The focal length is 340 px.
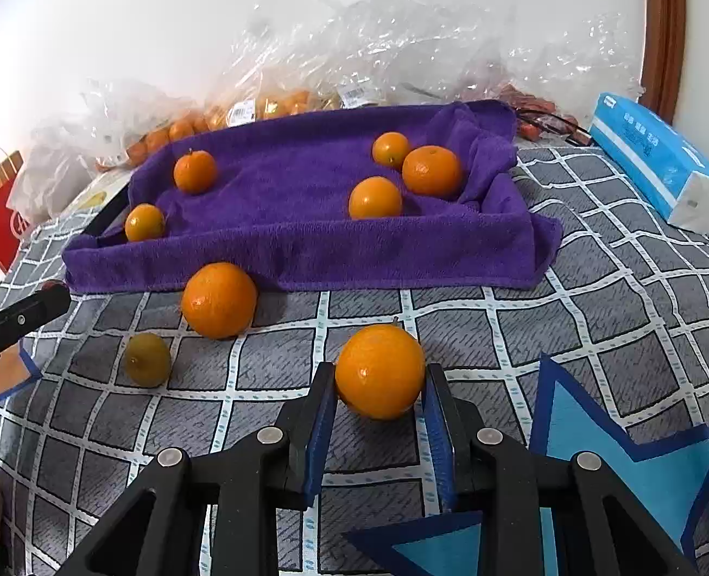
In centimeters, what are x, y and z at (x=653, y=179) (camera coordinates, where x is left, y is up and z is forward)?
(-24.3, 9.0, 18.1)

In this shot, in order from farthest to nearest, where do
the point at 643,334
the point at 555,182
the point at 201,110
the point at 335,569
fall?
the point at 201,110 → the point at 555,182 → the point at 643,334 → the point at 335,569

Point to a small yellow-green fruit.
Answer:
[147,359]

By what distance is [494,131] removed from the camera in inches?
11.30

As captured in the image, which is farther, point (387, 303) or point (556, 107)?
point (556, 107)

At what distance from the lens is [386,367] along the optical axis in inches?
4.06

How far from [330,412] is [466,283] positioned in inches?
3.94

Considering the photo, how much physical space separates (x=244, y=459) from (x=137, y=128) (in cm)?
48.4

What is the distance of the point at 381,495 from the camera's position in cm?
10.0

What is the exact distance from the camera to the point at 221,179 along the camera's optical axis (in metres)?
0.291

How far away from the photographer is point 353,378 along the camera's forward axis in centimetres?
10.5

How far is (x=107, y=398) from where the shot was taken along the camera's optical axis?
0.459ft

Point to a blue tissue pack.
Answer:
[656,157]

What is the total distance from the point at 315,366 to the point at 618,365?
0.141 meters

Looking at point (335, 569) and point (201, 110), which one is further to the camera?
point (201, 110)

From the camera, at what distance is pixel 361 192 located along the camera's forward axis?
0.630ft

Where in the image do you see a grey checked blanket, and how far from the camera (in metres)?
(618, 331), 0.124 metres

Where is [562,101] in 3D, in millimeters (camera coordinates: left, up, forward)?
(-260, 241, 317)

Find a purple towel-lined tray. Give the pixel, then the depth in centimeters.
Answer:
(298, 255), 16.8 centimeters

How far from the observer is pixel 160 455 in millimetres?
65

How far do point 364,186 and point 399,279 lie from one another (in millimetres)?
63
